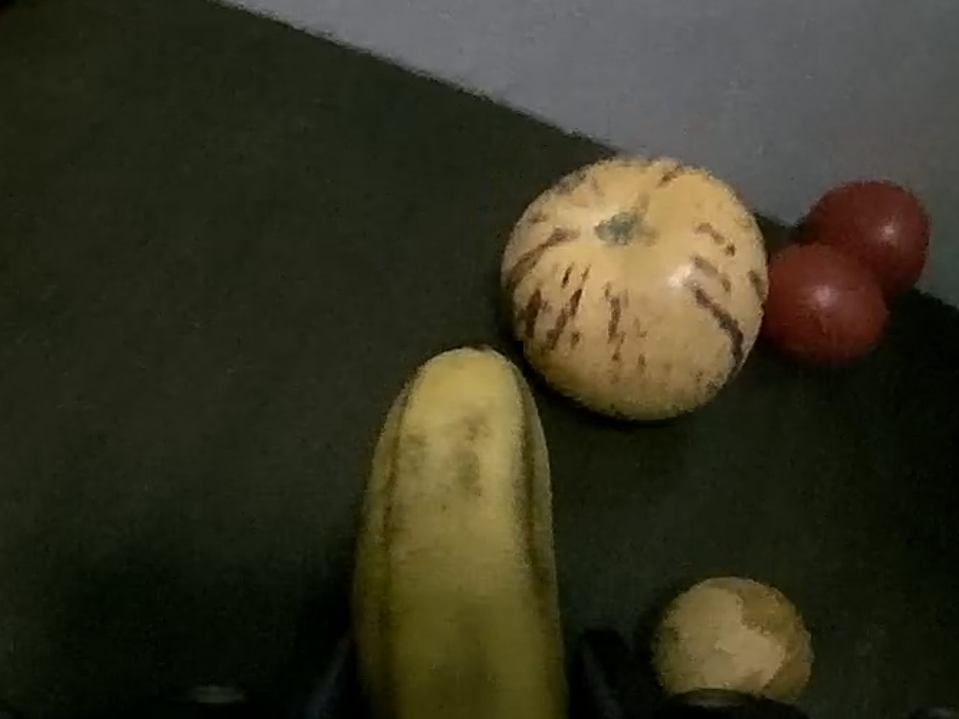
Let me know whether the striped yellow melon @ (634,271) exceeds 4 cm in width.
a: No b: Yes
b
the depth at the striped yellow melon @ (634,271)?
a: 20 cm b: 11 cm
a
